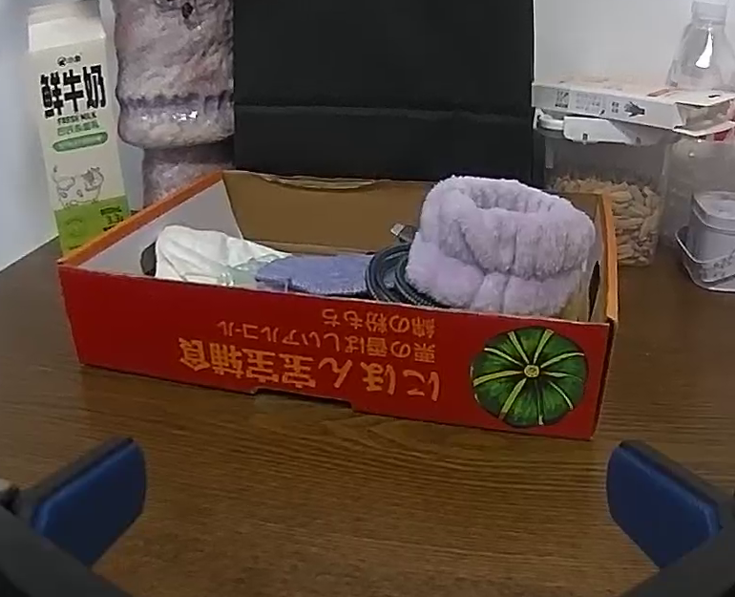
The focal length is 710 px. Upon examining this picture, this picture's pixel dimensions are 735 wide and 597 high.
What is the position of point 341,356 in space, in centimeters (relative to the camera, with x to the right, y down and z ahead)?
(-1.4, 3.1, 37.1)

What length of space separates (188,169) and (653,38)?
0.44 m

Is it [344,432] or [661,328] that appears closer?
[344,432]

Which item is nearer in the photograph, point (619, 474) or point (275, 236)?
point (619, 474)

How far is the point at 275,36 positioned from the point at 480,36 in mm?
171

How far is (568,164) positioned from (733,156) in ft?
0.52

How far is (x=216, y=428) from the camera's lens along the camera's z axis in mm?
375

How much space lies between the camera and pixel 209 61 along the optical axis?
0.58m

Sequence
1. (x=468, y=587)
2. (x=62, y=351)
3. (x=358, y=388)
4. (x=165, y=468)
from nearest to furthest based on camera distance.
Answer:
(x=468, y=587)
(x=165, y=468)
(x=358, y=388)
(x=62, y=351)

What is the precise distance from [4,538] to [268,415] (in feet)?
1.04

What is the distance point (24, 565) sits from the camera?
0.07 meters

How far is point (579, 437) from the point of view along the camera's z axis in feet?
1.16

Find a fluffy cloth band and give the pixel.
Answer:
(502, 248)

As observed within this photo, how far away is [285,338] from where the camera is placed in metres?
0.38

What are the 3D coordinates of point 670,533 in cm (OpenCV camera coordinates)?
(4.9, 3.8, 10.3)

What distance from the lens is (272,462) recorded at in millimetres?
350

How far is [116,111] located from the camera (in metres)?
0.60

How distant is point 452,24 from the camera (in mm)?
508
